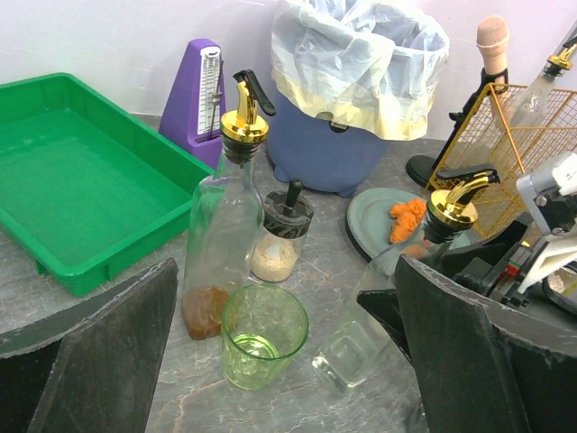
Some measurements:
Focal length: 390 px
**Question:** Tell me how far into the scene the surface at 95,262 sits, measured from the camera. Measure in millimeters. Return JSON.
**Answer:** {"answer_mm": 397}

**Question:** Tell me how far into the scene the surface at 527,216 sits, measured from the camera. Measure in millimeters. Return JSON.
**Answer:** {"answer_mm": 268}

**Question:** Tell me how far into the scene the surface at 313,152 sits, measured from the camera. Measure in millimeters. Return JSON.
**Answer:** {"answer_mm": 602}

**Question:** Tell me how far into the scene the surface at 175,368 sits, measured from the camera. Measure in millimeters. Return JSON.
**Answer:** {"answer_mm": 402}

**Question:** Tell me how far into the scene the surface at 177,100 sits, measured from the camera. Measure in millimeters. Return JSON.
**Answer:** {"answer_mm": 574}

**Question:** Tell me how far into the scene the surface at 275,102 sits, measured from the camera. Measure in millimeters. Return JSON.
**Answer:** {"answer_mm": 635}

